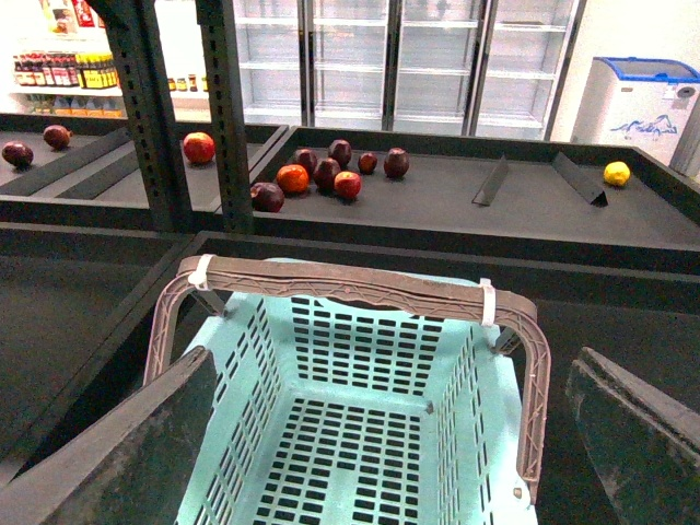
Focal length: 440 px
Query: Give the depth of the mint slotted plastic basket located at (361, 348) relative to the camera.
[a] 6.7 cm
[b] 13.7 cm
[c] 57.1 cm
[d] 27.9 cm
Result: c
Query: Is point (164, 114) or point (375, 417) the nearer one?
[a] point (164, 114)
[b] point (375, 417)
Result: b
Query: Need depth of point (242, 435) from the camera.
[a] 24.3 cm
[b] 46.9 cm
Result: b
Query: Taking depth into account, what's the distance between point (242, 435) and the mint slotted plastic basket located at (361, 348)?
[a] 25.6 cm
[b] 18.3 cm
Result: b
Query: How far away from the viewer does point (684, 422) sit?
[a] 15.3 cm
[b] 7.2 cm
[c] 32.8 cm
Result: b
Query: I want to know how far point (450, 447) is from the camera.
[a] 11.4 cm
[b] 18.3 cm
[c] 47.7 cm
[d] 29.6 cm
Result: c
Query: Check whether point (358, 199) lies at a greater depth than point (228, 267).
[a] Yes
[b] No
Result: a
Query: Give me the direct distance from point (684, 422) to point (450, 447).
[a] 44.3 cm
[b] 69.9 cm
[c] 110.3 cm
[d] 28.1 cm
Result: a
